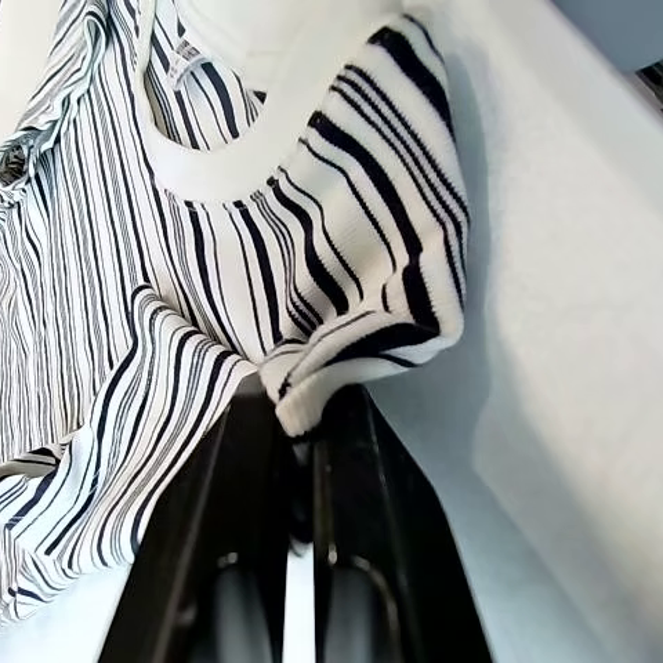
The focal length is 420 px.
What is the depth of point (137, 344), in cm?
16.3
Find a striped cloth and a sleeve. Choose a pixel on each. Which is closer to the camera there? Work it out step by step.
Striped cloth: at (126, 300), depth ≈ 18.0 cm
Sleeve: at (381, 131), depth ≈ 8.8 cm
Depths: 8.8 < 18.0
Answer: sleeve
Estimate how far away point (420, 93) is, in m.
0.085
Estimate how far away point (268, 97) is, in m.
0.123
